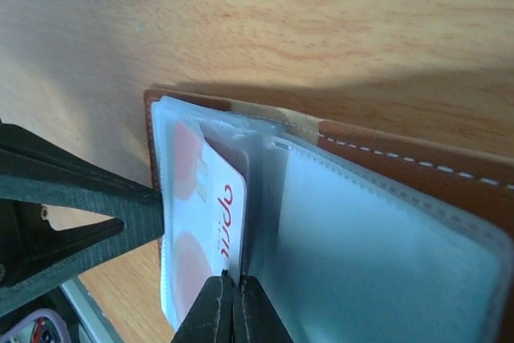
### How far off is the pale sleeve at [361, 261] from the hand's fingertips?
3.3 cm

